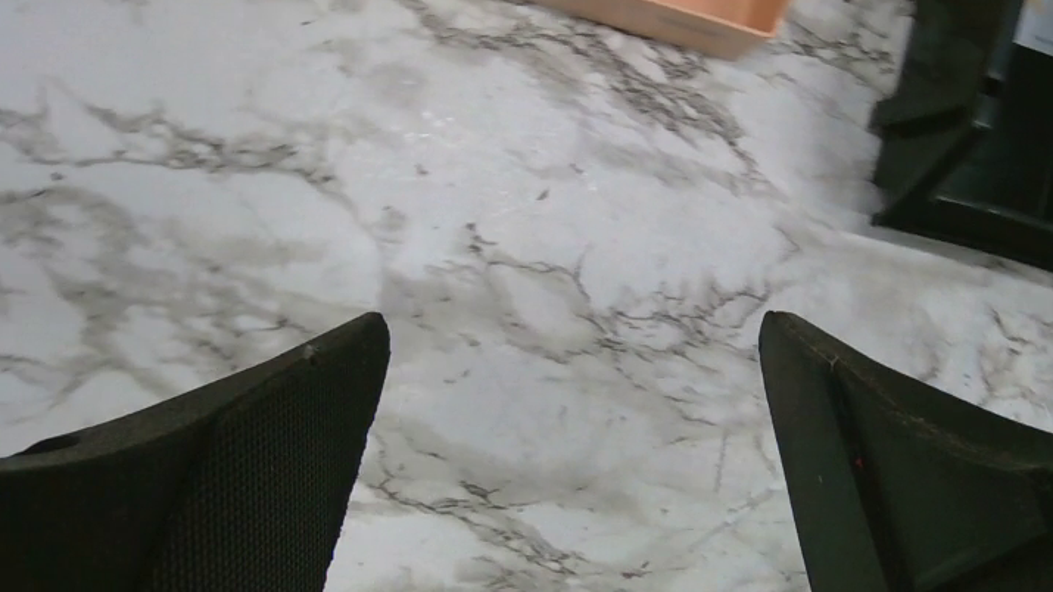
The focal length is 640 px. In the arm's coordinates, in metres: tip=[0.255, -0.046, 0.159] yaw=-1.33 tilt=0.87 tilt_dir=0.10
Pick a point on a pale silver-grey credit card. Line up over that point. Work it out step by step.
Pale silver-grey credit card: at (1047, 24)
Going straight down, the gripper lands at: (533, 281)
Gap right in the image ≈ 0.268 m
Gap up in the image ≈ 0.131 m
Image right, in the arm's axes = (cos(yaw), sin(yaw)) = (cos(-1.33), sin(-1.33)) = (0.238, -0.971)
Image up, in the arm's axes = (-sin(yaw), cos(yaw)) = (0.971, 0.238)
Move = gap right * image right + gap up * image up = 0.268 * (0.238, -0.971) + 0.131 * (0.971, 0.238) = (0.191, -0.229) m
Goal = tip + move = (0.255, -0.046) + (0.191, -0.229) = (0.446, -0.275) m
Distance to move = sqrt(0.191^2 + (-0.229)^2) = 0.298 m
Lined up before moving (within 0.02 m)? 0.298 >= 0.02, so no
